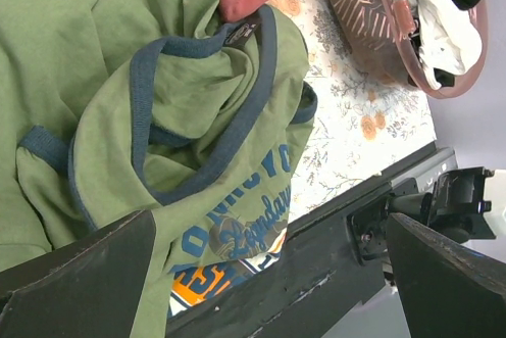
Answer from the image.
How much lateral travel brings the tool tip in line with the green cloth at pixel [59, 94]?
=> Maybe 136mm left.
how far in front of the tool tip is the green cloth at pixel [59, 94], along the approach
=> 120mm ahead.
